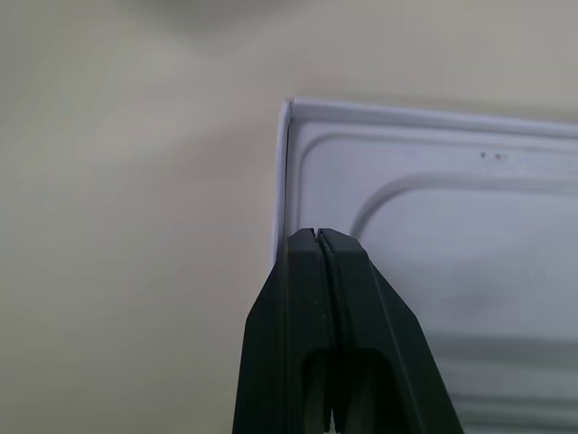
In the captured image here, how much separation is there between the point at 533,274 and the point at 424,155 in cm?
4.7

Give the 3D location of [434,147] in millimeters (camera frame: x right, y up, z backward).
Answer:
(48, 22, -112)

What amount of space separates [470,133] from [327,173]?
0.050 metres

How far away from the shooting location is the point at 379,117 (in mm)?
113

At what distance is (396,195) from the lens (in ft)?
0.353

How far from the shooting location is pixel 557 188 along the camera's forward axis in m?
0.111

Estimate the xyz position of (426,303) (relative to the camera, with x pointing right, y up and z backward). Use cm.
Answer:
(4.0, -2.4, -10.0)

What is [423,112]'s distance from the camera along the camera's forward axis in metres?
0.115

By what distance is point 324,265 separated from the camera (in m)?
0.073

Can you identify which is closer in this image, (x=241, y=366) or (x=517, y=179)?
(x=241, y=366)

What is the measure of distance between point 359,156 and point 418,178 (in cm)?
1.9

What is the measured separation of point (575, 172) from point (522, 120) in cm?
2.3

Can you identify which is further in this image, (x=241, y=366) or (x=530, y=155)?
(x=530, y=155)

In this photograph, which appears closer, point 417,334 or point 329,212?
point 417,334

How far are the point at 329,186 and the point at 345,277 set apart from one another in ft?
0.145

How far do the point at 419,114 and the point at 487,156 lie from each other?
0.083 ft

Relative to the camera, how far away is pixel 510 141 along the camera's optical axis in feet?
0.377

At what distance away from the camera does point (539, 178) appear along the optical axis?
11.1 cm

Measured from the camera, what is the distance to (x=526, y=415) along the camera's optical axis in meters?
0.088

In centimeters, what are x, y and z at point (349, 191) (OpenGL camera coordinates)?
(2.0, 0.8, -10.7)

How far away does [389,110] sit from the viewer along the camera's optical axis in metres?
0.113
